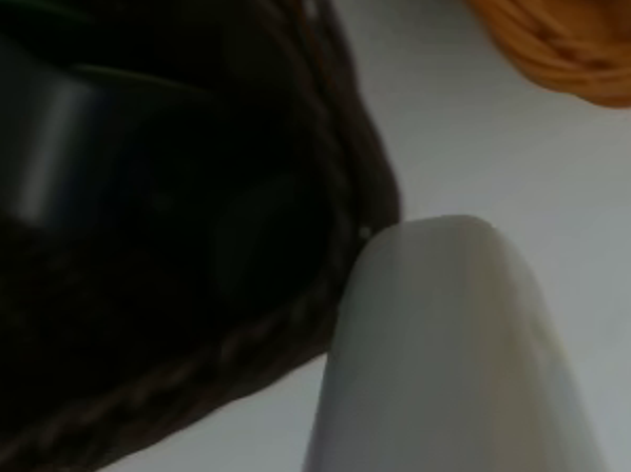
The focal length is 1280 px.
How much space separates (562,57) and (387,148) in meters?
0.09

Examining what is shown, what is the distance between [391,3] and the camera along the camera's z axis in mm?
366

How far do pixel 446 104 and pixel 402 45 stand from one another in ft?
0.07

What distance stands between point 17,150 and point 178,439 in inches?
4.62

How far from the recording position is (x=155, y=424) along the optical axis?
26.5 centimetres

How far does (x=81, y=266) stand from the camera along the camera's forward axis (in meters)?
0.35

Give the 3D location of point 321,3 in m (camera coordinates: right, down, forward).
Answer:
(0.001, -0.046, 0.257)

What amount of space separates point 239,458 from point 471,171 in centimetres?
10.4

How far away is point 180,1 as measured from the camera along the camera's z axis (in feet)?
0.98

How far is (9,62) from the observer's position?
274mm

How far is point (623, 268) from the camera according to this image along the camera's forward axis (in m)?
0.36

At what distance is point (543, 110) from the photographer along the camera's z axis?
365 mm

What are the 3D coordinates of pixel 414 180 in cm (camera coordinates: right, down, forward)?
(2.8, -1.6, 36.4)

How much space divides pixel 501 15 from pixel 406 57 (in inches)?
3.13

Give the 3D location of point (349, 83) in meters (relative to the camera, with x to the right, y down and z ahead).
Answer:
(0.007, -0.030, 0.253)

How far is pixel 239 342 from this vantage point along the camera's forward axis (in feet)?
0.83

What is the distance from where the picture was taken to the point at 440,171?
364 millimetres
